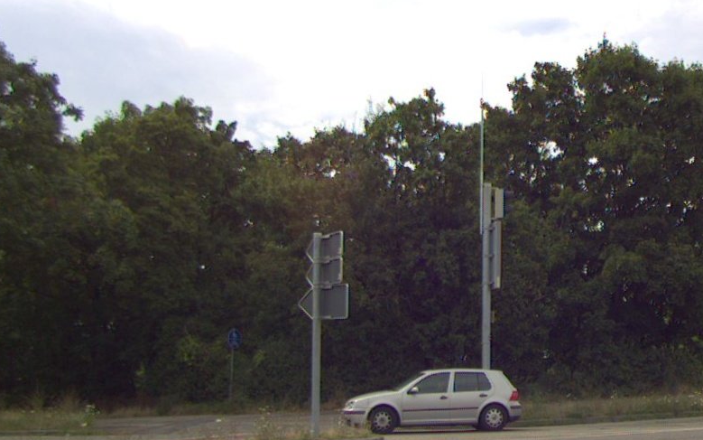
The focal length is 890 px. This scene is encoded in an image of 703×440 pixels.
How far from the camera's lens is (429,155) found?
28375 millimetres

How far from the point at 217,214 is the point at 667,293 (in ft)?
61.9

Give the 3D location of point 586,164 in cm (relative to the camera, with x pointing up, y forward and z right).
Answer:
(192, 3074, 820)

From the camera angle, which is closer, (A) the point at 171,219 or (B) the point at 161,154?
(A) the point at 171,219

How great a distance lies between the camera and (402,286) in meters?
29.6

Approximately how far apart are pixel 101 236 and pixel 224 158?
21.2 ft

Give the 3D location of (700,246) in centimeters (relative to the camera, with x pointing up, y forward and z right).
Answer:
(-88, 3499, 1429)

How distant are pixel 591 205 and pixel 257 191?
11938mm

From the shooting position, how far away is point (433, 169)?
28.0 metres

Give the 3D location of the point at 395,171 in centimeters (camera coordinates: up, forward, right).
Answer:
(157, 3104, 157)

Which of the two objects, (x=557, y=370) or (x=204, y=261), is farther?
(x=204, y=261)

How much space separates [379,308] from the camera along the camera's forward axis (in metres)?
29.3

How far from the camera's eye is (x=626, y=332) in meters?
29.7

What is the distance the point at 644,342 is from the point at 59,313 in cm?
2192

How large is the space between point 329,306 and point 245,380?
15076 millimetres

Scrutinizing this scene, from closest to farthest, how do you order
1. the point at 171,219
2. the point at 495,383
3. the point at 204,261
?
the point at 495,383, the point at 171,219, the point at 204,261

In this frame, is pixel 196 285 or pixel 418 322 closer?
pixel 418 322

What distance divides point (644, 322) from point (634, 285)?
111 inches

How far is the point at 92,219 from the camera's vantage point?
3150 centimetres

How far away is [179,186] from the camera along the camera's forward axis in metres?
33.3

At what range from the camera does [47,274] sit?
117ft

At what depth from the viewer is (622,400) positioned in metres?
23.4

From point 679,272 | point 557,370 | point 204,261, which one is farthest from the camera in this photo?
point 204,261
